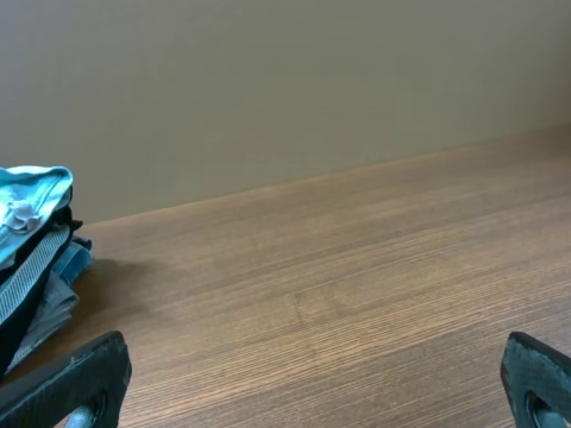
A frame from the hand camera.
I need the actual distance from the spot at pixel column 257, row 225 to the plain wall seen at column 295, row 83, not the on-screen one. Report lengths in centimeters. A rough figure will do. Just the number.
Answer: 22
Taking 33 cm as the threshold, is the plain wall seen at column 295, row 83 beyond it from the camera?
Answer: yes
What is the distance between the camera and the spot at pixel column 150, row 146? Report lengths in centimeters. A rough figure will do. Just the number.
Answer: 57
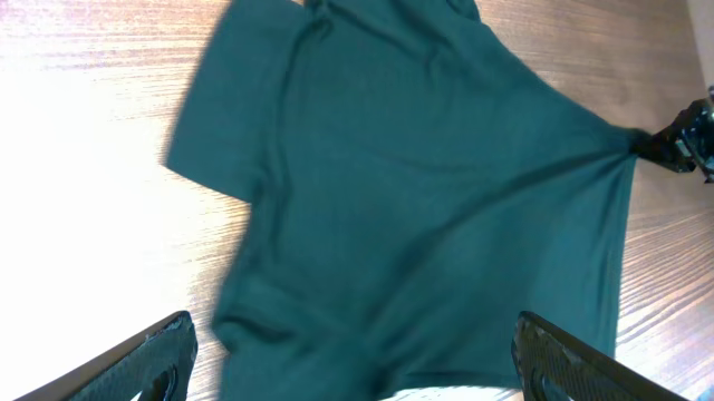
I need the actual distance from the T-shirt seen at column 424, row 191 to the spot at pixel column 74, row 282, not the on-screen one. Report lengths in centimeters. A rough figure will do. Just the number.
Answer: 31
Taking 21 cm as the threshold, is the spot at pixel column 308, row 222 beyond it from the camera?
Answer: yes
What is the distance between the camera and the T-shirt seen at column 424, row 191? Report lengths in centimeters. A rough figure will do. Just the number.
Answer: 39
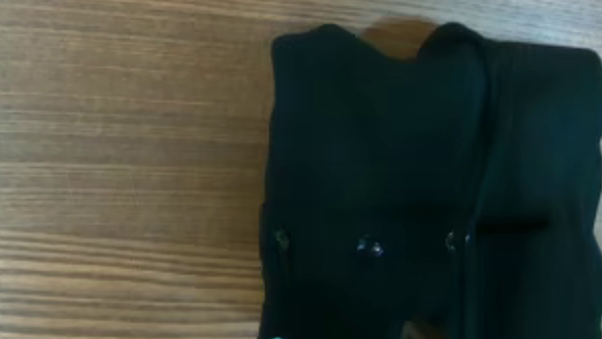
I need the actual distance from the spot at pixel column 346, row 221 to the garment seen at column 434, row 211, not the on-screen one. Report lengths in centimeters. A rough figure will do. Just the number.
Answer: 4
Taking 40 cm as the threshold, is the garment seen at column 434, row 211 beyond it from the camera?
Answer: no
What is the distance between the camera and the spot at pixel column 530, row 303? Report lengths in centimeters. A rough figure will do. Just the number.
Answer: 34
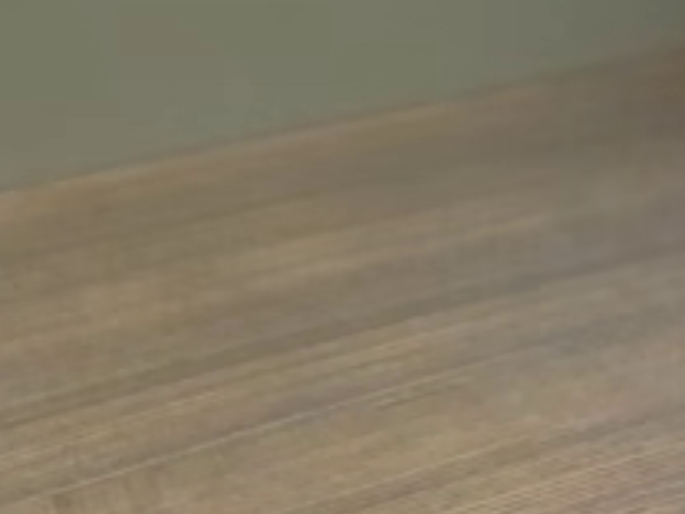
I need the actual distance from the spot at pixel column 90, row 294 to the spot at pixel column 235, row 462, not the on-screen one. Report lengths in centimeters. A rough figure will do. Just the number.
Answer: 15
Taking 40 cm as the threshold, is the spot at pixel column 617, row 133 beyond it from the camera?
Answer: yes
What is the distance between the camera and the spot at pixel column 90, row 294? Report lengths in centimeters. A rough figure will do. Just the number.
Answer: 50
